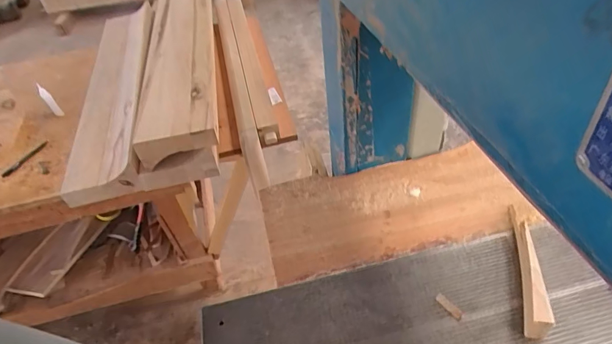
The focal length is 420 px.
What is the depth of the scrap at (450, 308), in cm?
53.3
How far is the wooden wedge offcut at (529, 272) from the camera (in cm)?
55.3
